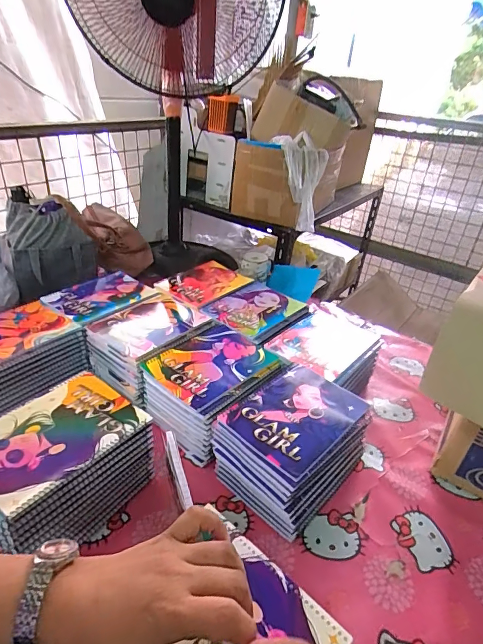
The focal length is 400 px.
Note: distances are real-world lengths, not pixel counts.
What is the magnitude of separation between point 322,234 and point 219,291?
1.08 m

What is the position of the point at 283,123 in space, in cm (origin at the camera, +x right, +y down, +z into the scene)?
(12.2, -57.3, 115.6)

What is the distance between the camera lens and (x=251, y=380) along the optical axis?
0.67 meters

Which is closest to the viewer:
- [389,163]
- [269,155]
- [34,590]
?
[34,590]

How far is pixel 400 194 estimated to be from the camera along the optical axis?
1.72 metres

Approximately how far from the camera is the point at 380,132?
1640mm

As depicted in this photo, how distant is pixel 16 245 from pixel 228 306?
531mm

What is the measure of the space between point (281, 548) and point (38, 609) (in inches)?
14.28

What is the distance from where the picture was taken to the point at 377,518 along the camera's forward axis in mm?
590

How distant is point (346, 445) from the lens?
593 millimetres

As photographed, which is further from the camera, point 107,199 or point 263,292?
point 107,199

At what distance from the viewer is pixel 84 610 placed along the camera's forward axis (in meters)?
0.25

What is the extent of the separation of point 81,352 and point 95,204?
0.60m

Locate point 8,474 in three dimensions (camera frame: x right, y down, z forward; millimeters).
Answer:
(-275, 179, 472)

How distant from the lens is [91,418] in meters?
0.55

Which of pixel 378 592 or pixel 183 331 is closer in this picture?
pixel 378 592

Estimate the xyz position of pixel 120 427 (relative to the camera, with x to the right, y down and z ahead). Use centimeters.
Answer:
(-16.3, 14.2, 53.9)

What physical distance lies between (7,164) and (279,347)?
80.8 centimetres

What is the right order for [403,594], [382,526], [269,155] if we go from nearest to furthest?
[403,594] → [382,526] → [269,155]

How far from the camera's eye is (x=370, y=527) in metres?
0.58

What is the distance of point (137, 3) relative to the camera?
66.9 cm

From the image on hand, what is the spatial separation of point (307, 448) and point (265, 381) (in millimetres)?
149

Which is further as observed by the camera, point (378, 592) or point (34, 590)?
point (378, 592)
